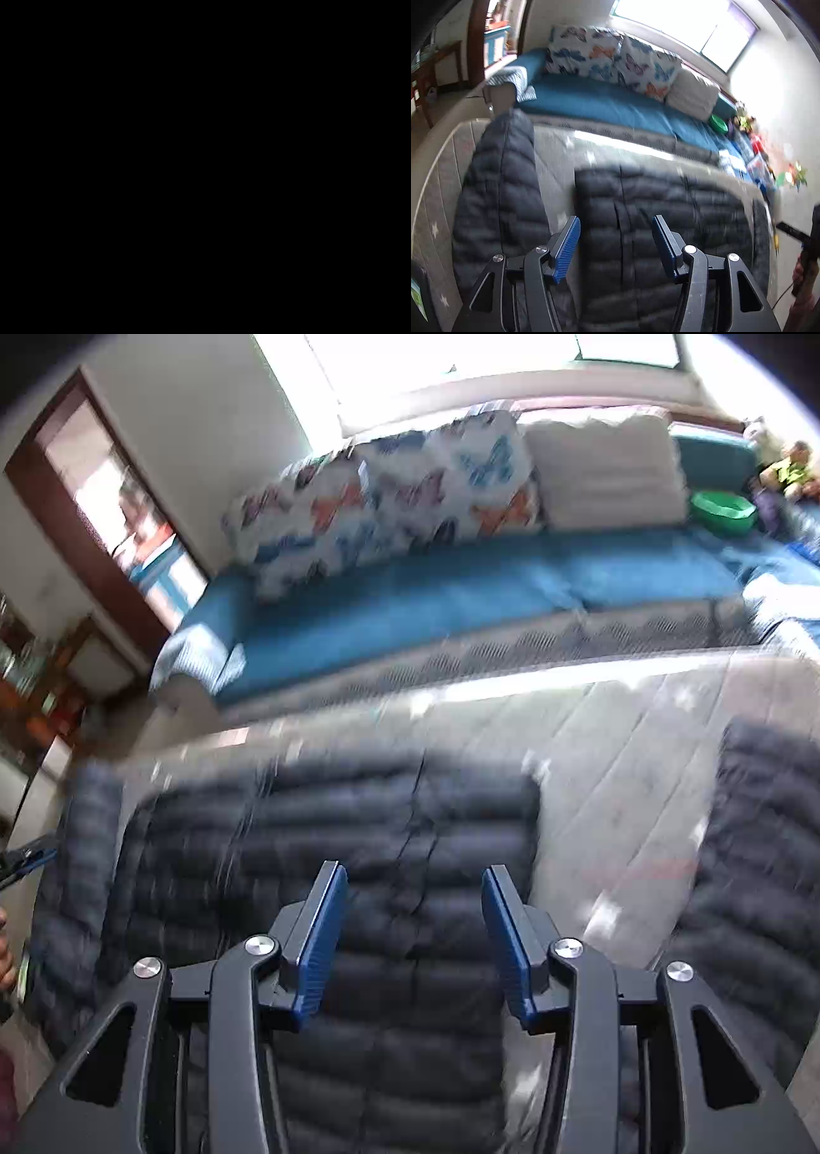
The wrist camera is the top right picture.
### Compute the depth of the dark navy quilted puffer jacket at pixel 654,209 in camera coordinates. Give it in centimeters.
26.4 centimeters.

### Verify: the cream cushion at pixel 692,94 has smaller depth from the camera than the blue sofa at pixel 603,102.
No.

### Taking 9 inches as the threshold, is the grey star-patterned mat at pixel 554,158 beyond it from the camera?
Yes.

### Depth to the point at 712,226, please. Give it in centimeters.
28.8 centimeters.

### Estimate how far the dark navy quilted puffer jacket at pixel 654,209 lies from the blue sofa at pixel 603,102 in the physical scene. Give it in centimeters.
108.6 centimeters.

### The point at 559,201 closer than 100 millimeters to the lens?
No.

